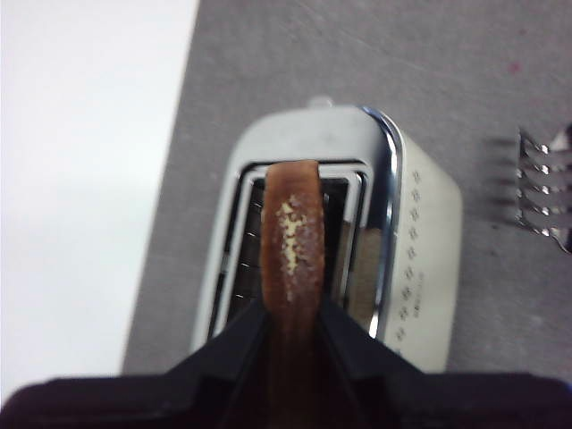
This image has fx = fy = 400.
Which is the more distant of the spot at (493, 346) and the spot at (347, 376)? the spot at (493, 346)
Which is closer to where the photo was taken from, the spot at (138, 29) or the spot at (348, 391)? the spot at (348, 391)
What's the z-distance of the spot at (49, 198) from the camera? 56.8 centimetres
how far away is the spot at (159, 79) from the camera in this shot 69.4 centimetres
distance from camera to the spot at (472, 354)? 37.2 centimetres
